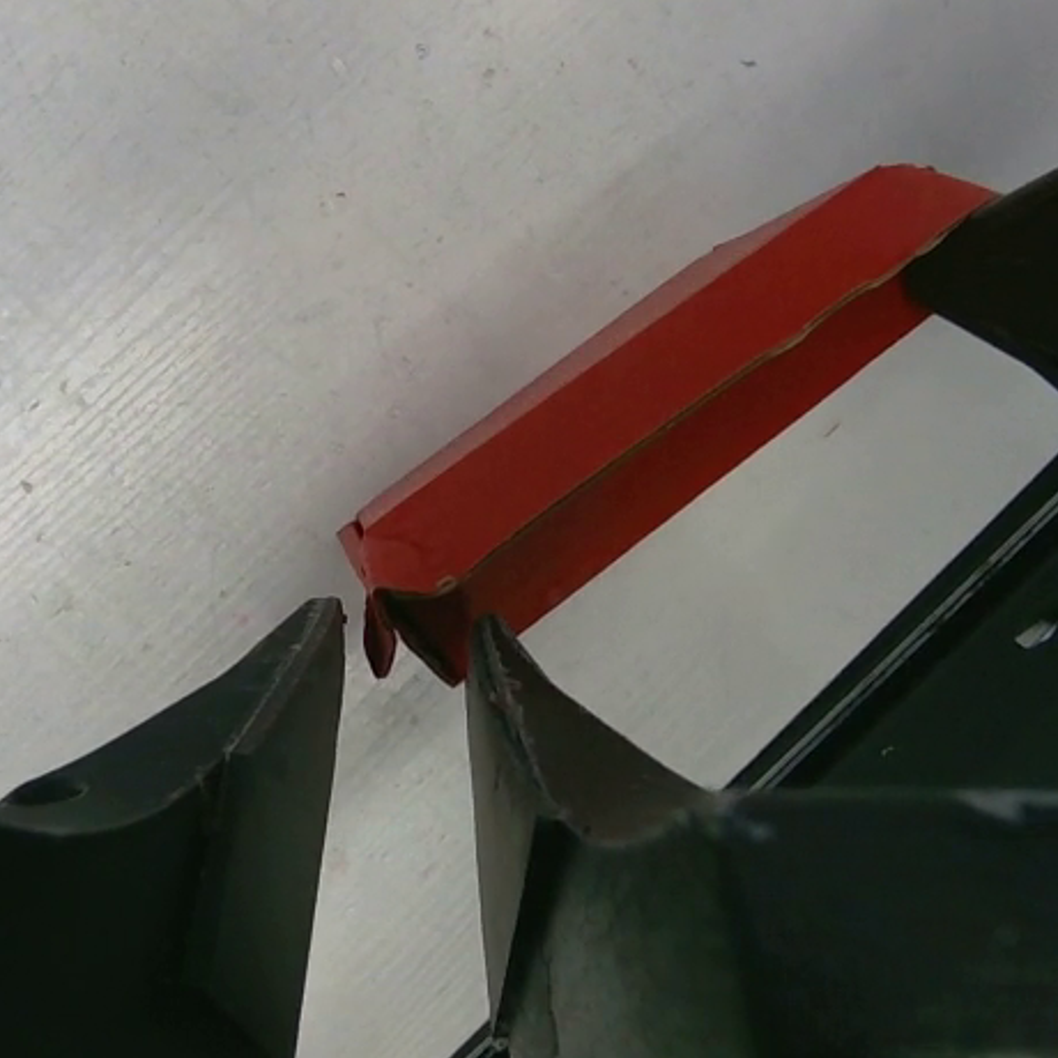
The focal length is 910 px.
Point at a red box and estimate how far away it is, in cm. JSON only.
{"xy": [553, 488], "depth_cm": 14.9}
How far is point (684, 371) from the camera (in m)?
0.15
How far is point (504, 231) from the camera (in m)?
0.23
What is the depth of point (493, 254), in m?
0.23
